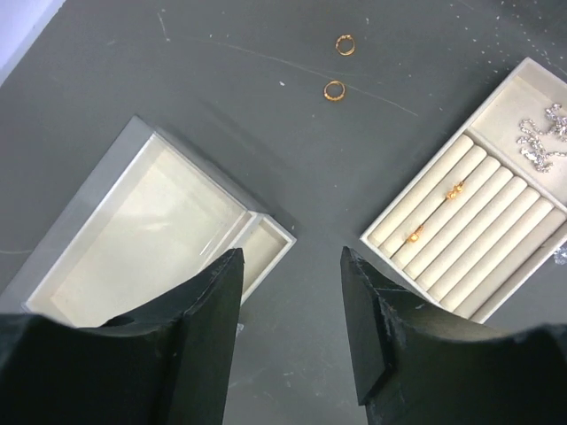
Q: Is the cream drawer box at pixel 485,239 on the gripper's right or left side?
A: Right.
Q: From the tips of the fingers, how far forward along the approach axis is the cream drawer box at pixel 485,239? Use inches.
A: 4 inches.
